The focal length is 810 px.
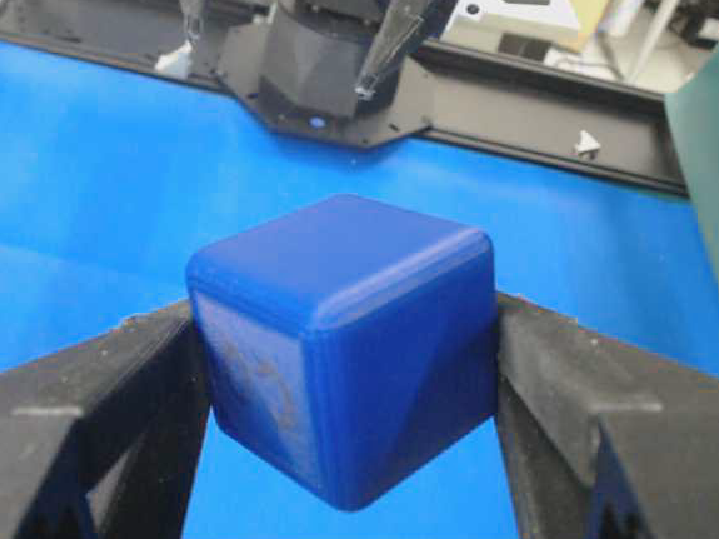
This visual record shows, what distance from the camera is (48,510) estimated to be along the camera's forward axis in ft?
0.28

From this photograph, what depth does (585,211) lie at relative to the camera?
2.388 feet

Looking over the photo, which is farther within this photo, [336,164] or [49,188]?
[336,164]

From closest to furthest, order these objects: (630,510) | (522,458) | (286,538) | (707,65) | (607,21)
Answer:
(630,510) → (522,458) → (286,538) → (707,65) → (607,21)

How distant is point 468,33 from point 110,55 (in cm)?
55.9

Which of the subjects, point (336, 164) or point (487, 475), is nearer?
point (487, 475)

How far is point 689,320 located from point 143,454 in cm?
60.8

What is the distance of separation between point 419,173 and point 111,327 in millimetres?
309

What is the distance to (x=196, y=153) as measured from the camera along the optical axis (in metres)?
0.67

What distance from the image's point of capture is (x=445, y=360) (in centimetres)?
13.0

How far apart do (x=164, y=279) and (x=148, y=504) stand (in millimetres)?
454

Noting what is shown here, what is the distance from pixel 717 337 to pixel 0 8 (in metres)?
0.71

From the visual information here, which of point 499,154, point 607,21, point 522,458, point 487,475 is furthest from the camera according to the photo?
point 607,21

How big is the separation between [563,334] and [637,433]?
3.7 cm

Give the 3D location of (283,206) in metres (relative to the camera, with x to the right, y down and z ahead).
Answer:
(-0.060, -0.049, 0.642)

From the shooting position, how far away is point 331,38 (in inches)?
26.63

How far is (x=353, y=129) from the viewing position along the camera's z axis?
0.71m

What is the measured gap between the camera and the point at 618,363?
0.354 ft

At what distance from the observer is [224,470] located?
0.47 metres

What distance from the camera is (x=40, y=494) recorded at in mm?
84

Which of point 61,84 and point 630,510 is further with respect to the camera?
point 61,84

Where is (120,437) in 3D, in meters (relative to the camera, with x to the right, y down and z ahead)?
(-0.031, 0.022, 0.106)

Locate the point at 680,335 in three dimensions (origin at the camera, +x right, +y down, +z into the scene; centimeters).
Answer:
(25.2, 5.2, 63.9)
